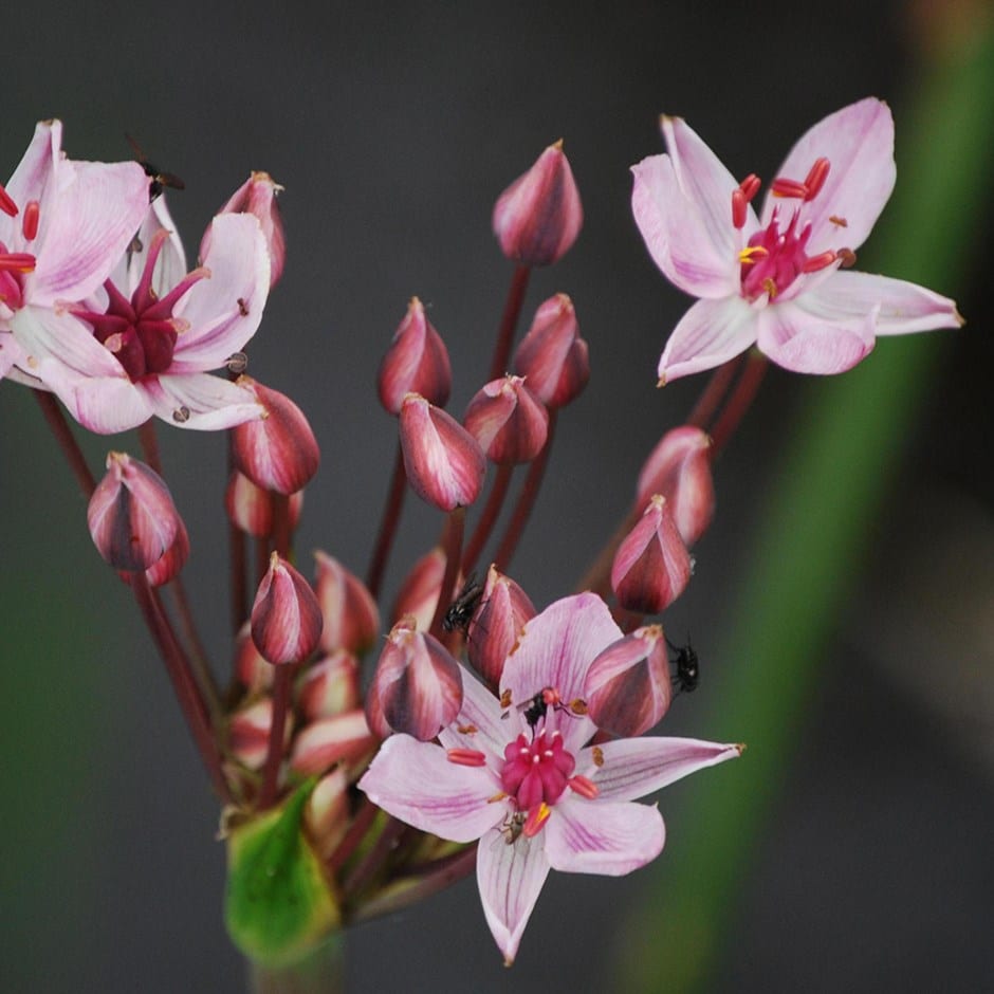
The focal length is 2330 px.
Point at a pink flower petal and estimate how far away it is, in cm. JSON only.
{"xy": [649, 765], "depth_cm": 15.4}
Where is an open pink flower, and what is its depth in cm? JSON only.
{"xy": [536, 771], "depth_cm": 15.5}
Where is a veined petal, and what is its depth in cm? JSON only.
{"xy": [885, 297], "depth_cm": 16.8}
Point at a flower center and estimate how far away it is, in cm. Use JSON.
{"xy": [142, 319], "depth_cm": 15.9}
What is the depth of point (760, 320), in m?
0.167
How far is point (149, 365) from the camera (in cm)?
15.8
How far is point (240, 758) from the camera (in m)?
0.168
